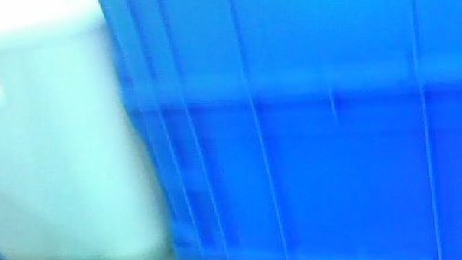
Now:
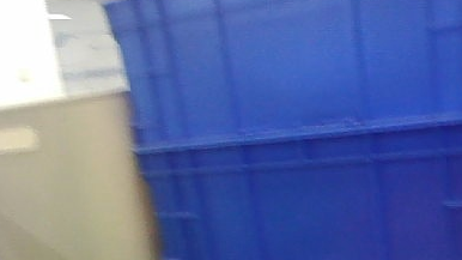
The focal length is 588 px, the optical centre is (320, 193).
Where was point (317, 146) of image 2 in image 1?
[354, 105]
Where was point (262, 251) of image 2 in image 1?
[286, 224]
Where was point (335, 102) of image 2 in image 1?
[378, 47]
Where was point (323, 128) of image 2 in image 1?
[362, 82]
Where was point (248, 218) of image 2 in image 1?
[268, 187]
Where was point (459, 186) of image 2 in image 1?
out of view
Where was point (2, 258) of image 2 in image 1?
out of view
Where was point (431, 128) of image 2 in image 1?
out of view
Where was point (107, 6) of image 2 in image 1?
out of view
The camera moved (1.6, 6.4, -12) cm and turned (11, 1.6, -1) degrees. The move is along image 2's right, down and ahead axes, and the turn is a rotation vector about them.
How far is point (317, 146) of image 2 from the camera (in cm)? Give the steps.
In image 1: (354, 105)
Lens distortion: small
With the camera's turn undone = (354, 105) rotated by (-11, -1.6, 1) degrees = (338, 219)
Shift in y = 219 - 146 = 73 px
Pixels from centre = 219 - 193 = 26 px
Depth = (focal length * move down - pixels from centre * move ahead) / shift = (588 * 6.4 - 26 * (-12)) / 73 = (3763.2 - (-312)) / 73 = 4075.2 / 73 = 55.8 cm
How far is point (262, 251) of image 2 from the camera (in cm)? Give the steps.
In image 1: (286, 224)
Lens distortion: small
With the camera's turn undone = (286, 224) rotated by (-11, -1.6, 1) degrees = (267, 339)
Shift in y = 339 - 251 = 88 px
Pixels from centre = 339 - 193 = 146 px
Depth = (focal length * move down - pixels from centre * move ahead) / shift = (588 * 6.4 - 146 * (-12)) / 88 = (3763.2 - (-1752)) / 88 = 5515.2 / 88 = 62.7 cm
